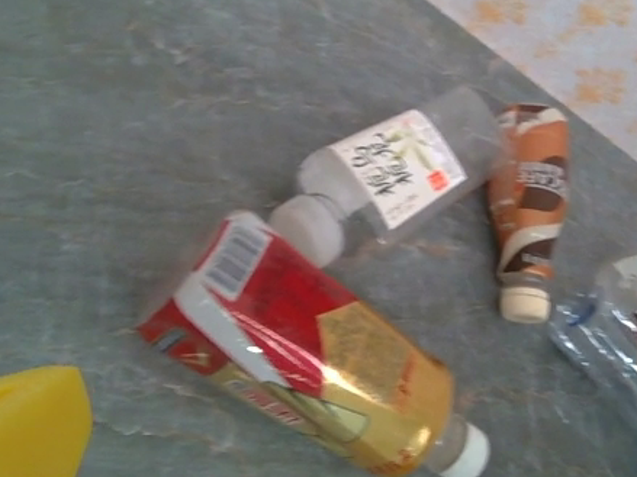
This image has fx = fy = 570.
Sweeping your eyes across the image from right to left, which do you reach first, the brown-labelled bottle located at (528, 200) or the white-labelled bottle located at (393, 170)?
the brown-labelled bottle
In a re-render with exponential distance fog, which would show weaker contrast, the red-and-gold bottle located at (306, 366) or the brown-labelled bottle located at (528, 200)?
the brown-labelled bottle
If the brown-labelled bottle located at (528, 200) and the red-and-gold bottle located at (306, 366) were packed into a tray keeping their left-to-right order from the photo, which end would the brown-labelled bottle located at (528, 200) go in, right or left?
right
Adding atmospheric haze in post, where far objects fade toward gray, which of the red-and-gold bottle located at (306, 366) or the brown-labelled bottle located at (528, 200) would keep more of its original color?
the red-and-gold bottle
